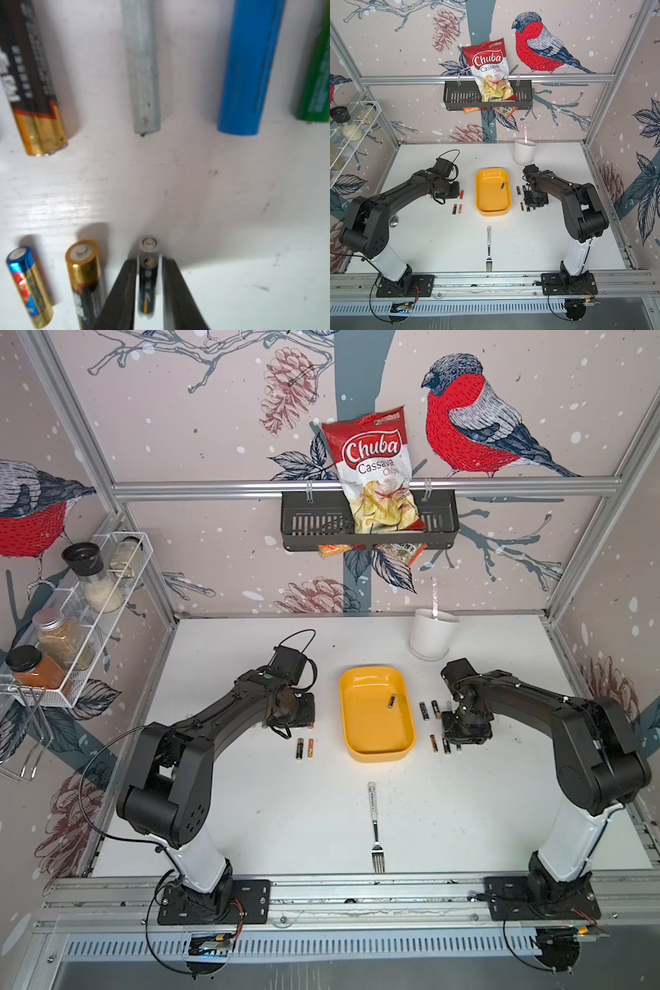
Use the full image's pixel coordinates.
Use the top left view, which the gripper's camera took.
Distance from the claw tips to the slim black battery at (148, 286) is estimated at 0.9 cm.
